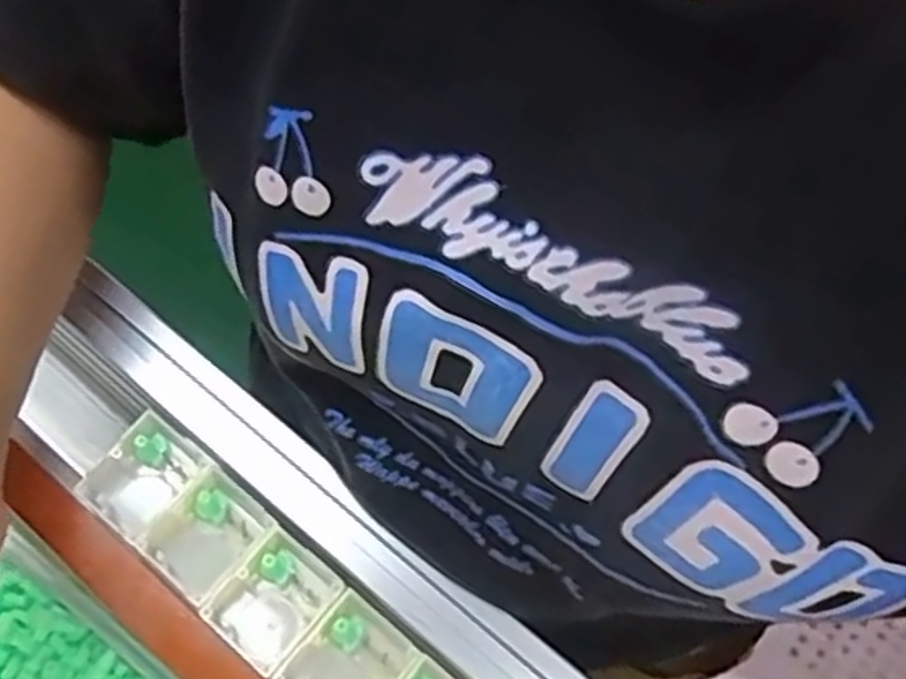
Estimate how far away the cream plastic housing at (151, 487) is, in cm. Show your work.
Edges: (178, 435), (105, 521)
True span ≈ 4.6 cm
Span in pixels = √((178 - 105)² + (521 - 435)²) = 113 px
Focal length ≈ 930 px
Distance from the camera = focal length × true span / span in pixels = 930 × 4.6 / 113 = 37.9 cm
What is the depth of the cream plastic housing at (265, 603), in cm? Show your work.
Edges: (311, 555), (232, 646)
True span ≈ 4.5 cm
Span in pixels = √((311 - 232)² + (646 - 555)²) = 121 px
Distance from the camera = focal length × true span / span in pixels = 930 × 4.5 / 121 = 34.6 cm
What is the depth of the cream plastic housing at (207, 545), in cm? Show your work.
Edges: (164, 576), (247, 495)
True span ≈ 4.5 cm
Span in pixels = √((247 - 164)² + (576 - 495)²) = 116 px
Distance from the camera = focal length × true span / span in pixels = 930 × 4.5 / 116 = 36.1 cm
